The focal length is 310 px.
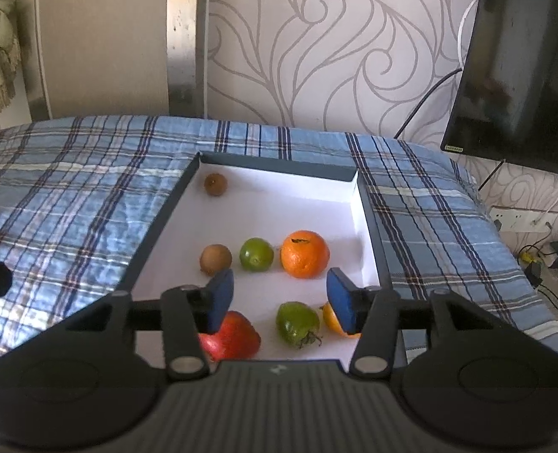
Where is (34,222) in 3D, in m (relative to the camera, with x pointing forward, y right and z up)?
(0.260, -0.260, -0.003)

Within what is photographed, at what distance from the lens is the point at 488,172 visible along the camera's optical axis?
63.3 cm

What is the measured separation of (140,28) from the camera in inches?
15.77

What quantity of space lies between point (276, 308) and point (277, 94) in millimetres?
434

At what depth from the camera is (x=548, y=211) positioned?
71.3 centimetres

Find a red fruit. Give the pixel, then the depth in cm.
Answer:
[235,338], 16.8 cm

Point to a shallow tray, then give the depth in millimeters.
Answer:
[368, 230], 257 millimeters

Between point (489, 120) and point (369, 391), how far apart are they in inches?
23.76

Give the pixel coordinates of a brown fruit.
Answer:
[216, 184]

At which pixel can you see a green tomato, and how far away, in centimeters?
(297, 323), 18.7 centimeters

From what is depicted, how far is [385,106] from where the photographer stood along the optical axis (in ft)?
1.785

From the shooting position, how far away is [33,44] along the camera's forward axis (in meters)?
0.379

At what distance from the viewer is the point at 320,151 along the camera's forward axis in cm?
40.9

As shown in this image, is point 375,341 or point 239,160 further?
point 239,160

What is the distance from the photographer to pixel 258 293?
231mm

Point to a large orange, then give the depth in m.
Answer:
[304,254], 0.230 m

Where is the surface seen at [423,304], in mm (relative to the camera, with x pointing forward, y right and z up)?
(85, 43, -24)

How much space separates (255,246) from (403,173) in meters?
0.252

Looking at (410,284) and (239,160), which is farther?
(239,160)

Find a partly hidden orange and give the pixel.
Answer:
(331, 321)

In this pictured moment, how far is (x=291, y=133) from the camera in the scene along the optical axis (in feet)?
1.398

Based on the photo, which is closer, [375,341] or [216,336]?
[375,341]

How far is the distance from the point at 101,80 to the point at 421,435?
0.614 m
